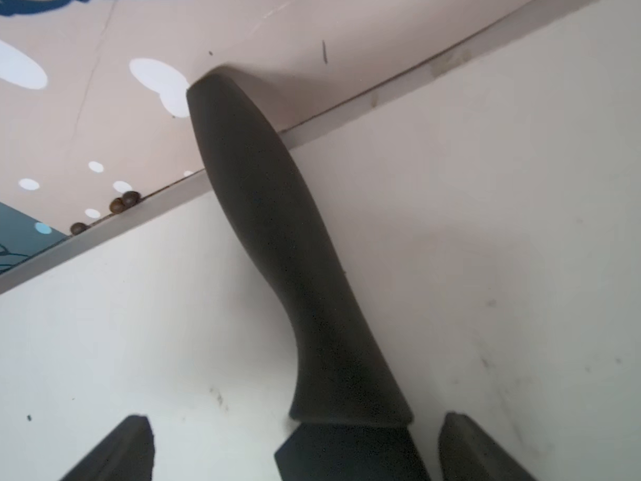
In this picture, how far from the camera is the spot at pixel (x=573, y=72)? The depth is 112 mm.
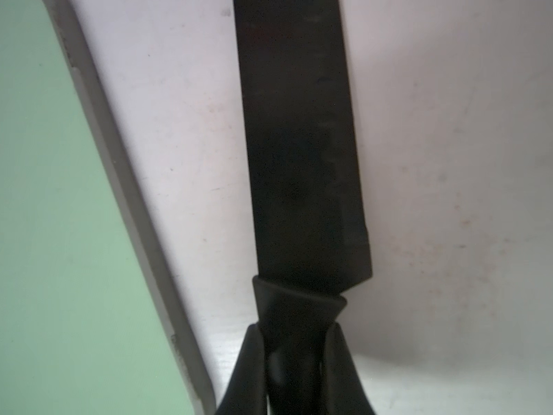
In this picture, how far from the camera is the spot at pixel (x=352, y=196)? The depth is 87 mm.
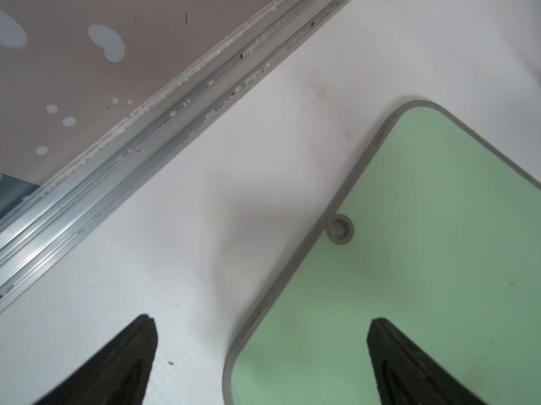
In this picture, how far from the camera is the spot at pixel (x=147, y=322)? The depth is 89 mm.
